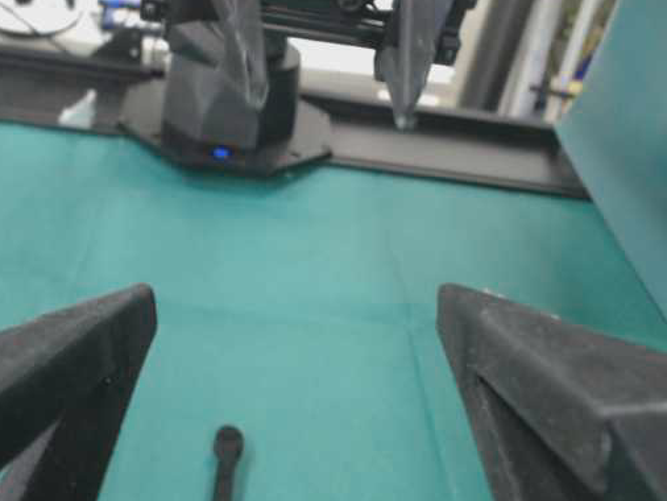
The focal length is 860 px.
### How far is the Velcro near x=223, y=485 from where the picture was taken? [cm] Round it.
46 centimeters

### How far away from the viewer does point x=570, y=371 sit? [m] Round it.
0.10 meters

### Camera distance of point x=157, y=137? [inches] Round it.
31 inches

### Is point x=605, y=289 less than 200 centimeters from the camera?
yes

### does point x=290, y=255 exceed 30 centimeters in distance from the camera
yes

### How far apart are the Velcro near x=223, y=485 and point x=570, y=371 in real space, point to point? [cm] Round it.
39 centimeters

